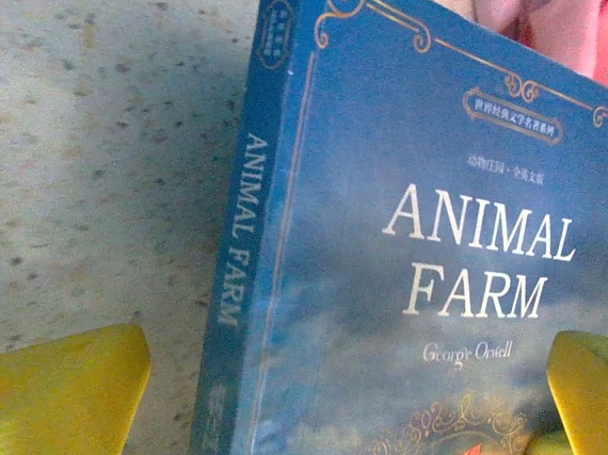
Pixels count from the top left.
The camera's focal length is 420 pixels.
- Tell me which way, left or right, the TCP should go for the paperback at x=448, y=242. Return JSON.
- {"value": "right"}
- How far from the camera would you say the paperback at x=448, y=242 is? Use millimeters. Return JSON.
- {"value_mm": 102}
